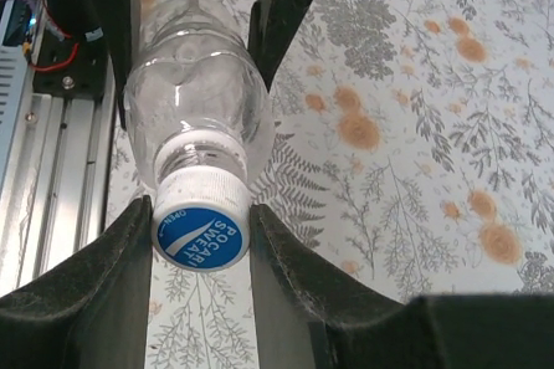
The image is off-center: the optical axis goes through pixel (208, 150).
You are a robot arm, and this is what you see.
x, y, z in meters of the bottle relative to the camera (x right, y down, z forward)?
[-0.003, -0.015, 0.175]

